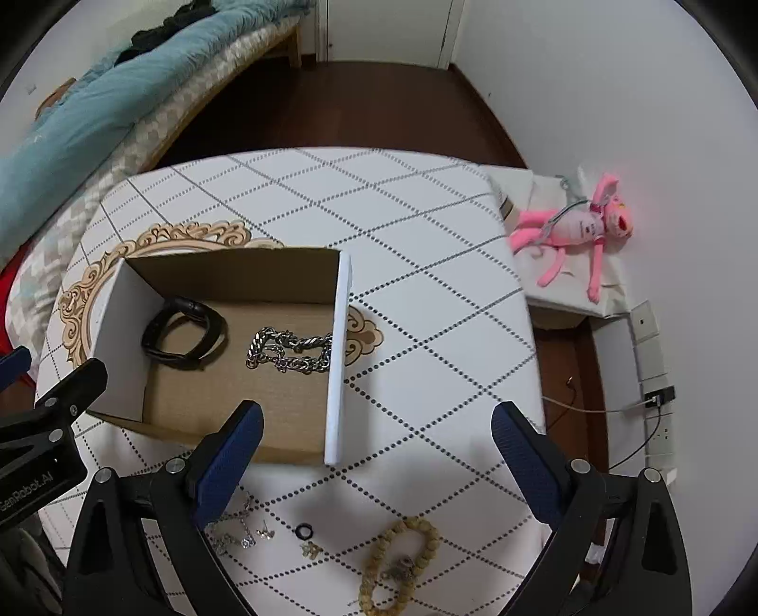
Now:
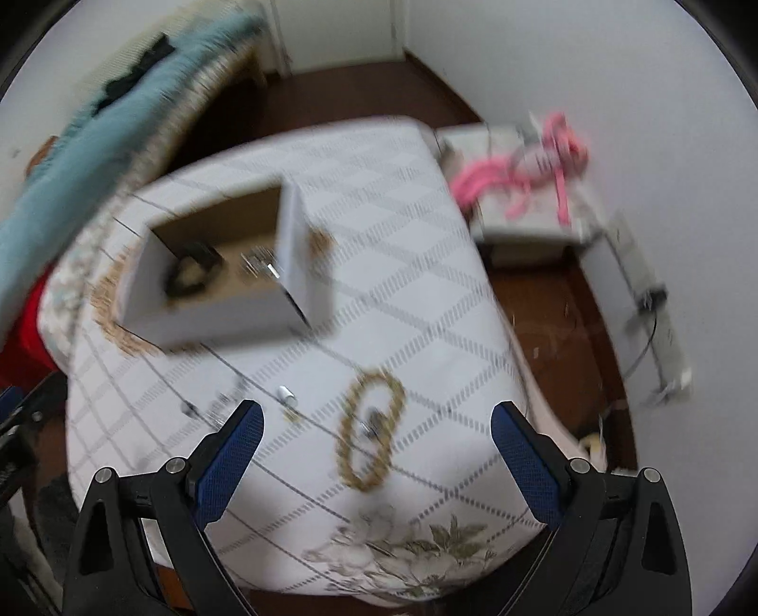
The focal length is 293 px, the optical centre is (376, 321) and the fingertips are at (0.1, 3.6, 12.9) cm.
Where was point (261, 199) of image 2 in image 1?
[296, 259]
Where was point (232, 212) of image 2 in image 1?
[251, 268]
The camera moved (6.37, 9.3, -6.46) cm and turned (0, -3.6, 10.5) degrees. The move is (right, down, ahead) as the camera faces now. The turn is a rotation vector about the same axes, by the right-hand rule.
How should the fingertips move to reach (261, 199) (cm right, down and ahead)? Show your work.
In image 1: (296, 259)
Lens distortion: too large to triangulate
Depth by eye ~ 25.4 cm
Right of the camera ~ -11.3 cm
Down from the camera ~ -12.1 cm
Offset = (right, down, depth) - fingertips = (-11.3, -12.1, 25.4) - (0.1, 3.6, 12.9) = (-11.4, -15.7, 12.5) cm
Between the fingers? no
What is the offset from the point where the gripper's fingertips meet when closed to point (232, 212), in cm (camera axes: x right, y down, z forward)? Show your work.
In image 1: (251, 268)
Lens distortion: too large to triangulate
Depth by eye ~ 26.0 cm
Right of the camera ~ -14.7 cm
Down from the camera ~ -11.2 cm
Offset = (right, down, depth) - fingertips = (-14.7, -11.2, 26.0) - (0.1, 3.6, 12.9) = (-14.8, -14.8, 13.1) cm
Between the fingers? no
